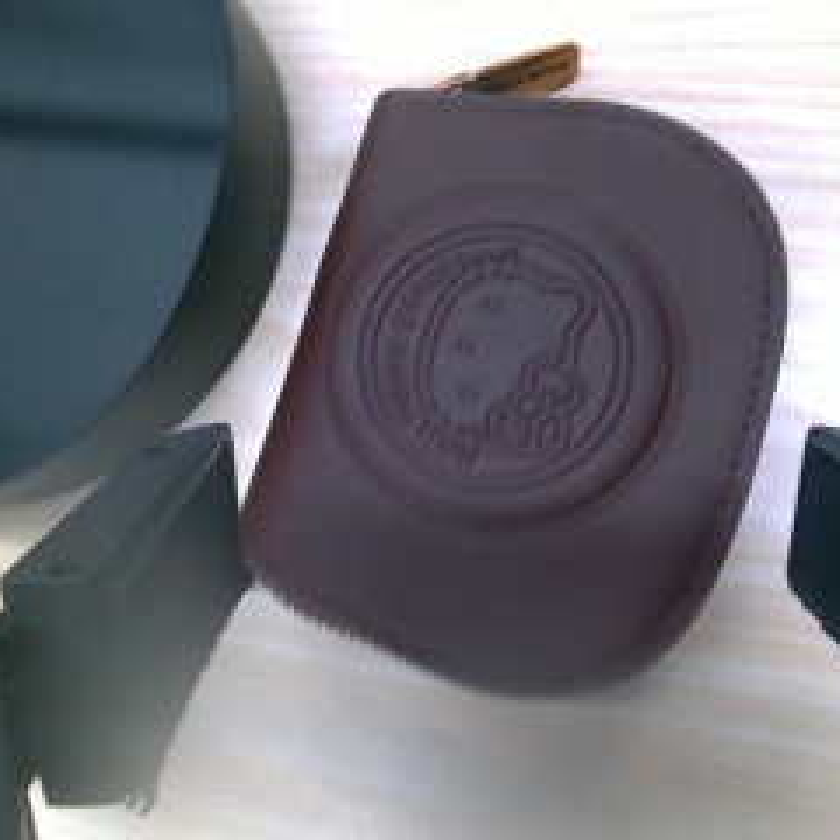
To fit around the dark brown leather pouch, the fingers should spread 8 centimetres.
